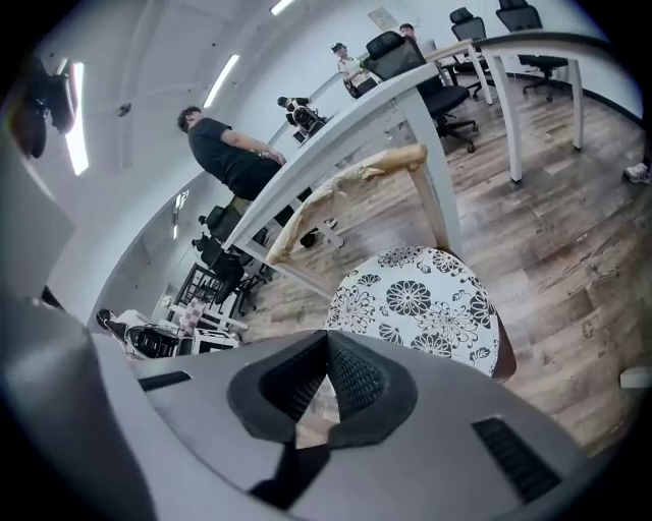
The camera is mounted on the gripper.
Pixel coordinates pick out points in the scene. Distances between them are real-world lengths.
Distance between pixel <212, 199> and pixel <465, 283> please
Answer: around 502.4 cm
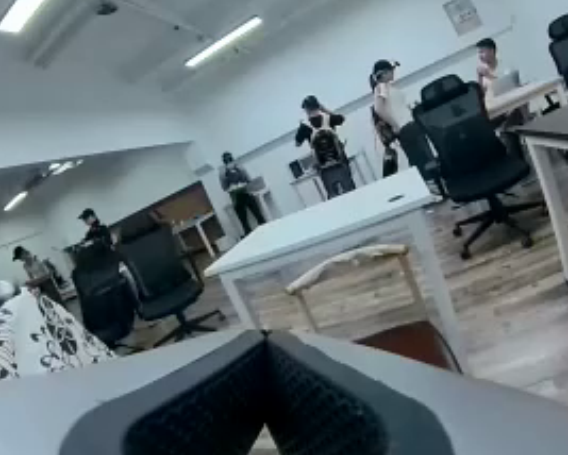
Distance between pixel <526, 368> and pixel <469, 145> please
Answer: around 136.9 cm
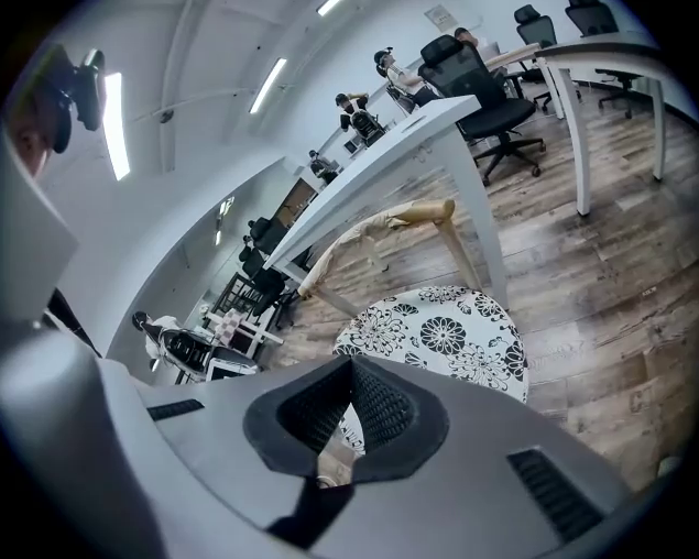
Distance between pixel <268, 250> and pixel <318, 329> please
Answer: around 134.6 cm
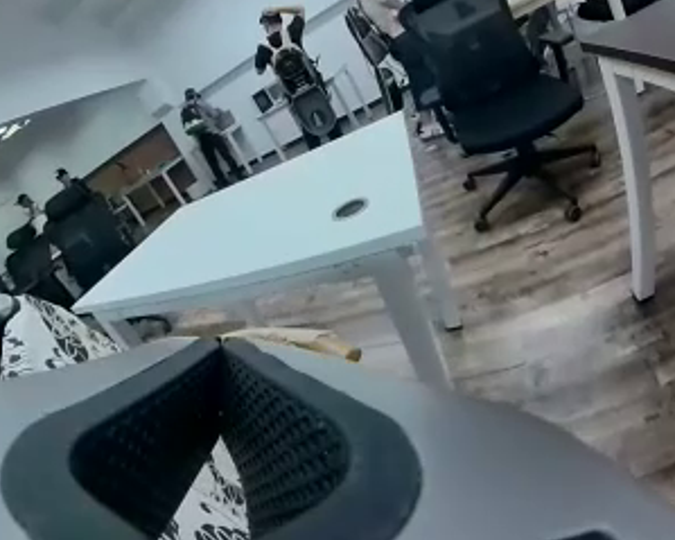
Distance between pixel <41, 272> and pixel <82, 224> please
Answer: around 45.3 cm
